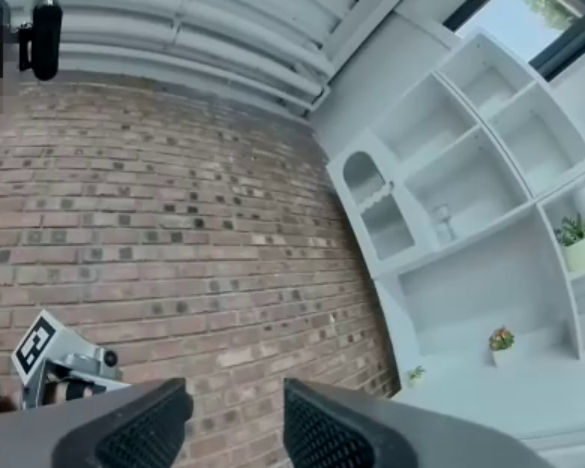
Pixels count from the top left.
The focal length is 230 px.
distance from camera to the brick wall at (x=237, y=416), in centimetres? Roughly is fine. 53 centimetres
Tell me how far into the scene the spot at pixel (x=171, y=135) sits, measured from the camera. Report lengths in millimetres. 900 millimetres
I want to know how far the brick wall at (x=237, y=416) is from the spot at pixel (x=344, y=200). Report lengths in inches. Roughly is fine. 42 inches
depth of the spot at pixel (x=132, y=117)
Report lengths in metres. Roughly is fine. 0.82 metres
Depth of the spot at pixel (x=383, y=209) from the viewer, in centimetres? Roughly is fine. 106 centimetres
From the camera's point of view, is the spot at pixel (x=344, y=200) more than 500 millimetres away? Yep
